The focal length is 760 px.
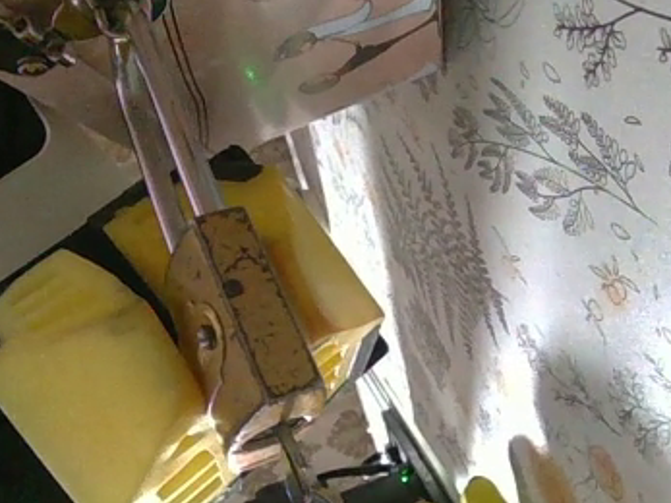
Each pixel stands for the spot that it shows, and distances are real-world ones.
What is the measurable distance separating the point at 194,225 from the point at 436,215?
211 millimetres

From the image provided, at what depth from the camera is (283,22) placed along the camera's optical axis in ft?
0.504

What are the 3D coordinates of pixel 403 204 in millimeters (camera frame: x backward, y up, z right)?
(-344, 21, 30)

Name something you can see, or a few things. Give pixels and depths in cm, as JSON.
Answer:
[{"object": "key", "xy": [316, 500], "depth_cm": 9.2}, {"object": "padlock", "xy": [246, 325], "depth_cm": 8.6}]

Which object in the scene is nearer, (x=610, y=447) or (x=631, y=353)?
(x=631, y=353)

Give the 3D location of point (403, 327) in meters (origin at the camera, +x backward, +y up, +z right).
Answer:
(-0.454, -0.046, 0.040)

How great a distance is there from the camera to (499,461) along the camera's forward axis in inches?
12.99

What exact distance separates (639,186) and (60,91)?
0.364 feet

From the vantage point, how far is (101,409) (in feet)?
0.339

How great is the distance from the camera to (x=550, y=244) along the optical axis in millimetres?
198

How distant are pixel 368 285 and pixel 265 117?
0.342 meters

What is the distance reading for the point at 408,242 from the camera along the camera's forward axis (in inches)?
14.04

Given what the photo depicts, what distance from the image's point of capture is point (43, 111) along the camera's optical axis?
16.7 cm

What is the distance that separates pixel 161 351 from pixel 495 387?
0.220 m

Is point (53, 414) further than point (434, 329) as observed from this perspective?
No

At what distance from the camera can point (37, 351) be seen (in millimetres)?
105

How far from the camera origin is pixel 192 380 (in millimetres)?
98

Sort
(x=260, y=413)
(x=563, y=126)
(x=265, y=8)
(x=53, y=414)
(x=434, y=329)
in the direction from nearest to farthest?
(x=260, y=413) → (x=53, y=414) → (x=265, y=8) → (x=563, y=126) → (x=434, y=329)
